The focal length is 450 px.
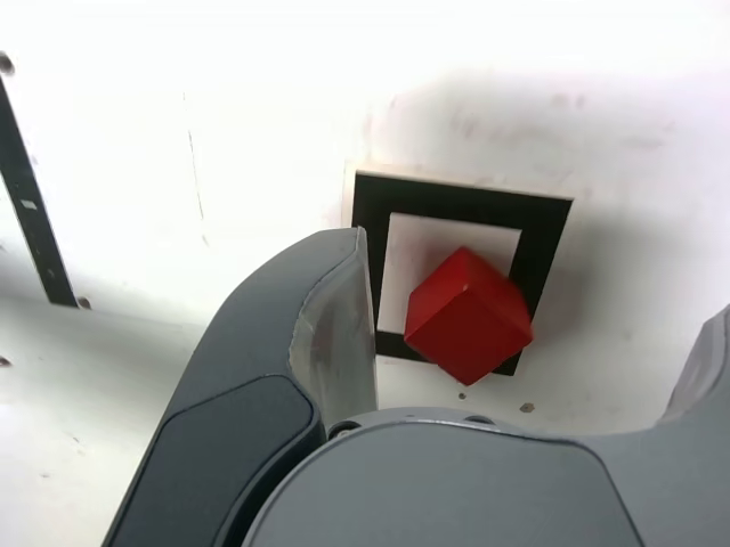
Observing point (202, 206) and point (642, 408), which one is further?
point (642, 408)

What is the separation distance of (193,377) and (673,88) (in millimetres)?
195

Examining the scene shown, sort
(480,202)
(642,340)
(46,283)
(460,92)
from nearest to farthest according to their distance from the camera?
1. (460,92)
2. (480,202)
3. (642,340)
4. (46,283)

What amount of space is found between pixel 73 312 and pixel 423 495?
0.29 metres

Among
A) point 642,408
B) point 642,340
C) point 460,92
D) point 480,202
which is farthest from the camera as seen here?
point 642,408

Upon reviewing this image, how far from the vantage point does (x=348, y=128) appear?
0.638 ft

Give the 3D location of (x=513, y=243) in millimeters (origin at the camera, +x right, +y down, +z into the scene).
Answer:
(72, -15, 210)

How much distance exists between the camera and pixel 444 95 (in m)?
0.18

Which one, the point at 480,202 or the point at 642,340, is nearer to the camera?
the point at 480,202

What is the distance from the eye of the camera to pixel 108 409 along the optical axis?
1.066ft

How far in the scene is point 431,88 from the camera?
0.18m

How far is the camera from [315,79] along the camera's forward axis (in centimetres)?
18.6

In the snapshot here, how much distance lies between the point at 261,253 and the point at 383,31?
121 millimetres

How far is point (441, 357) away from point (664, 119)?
5.18 inches

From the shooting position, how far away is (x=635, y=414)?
0.821 feet

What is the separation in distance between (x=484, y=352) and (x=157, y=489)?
15.7 cm

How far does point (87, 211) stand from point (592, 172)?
0.825 ft

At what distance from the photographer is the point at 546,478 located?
5.2cm

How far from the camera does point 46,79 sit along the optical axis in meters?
0.20

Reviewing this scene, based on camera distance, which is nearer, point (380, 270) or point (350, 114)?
point (350, 114)

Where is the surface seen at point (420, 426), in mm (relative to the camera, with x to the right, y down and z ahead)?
(8, 21, 61)

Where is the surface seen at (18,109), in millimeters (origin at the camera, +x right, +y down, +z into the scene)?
(-166, -80, 214)

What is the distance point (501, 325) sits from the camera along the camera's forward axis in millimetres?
186
